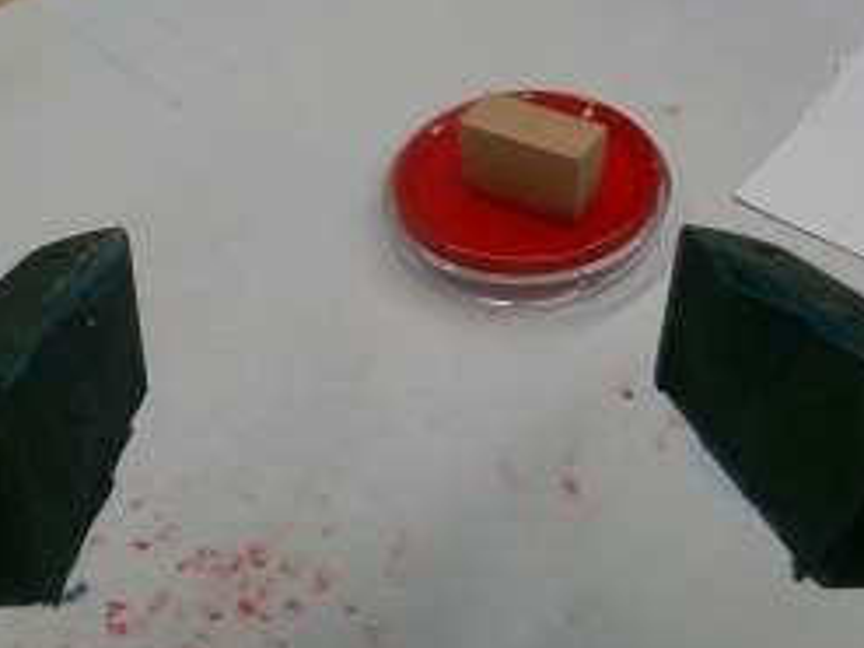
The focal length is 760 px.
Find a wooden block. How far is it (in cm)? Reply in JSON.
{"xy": [529, 148], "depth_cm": 19.2}
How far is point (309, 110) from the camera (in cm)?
27.9
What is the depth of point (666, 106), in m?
0.248
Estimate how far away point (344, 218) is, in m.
0.239
